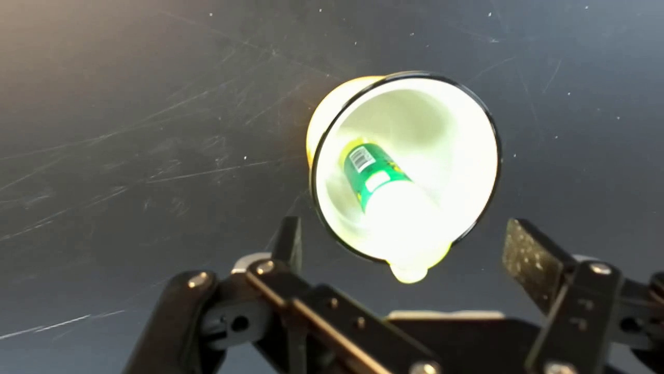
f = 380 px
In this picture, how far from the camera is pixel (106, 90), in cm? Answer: 22.7 centimetres.
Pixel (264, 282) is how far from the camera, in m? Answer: 0.108 metres.
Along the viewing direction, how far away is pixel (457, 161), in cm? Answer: 20.3 centimetres.
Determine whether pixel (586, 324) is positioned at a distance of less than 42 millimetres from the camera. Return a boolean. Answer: False
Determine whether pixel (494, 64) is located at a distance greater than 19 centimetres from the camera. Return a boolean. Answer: True
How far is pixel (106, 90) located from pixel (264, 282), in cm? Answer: 18.7 centimetres.
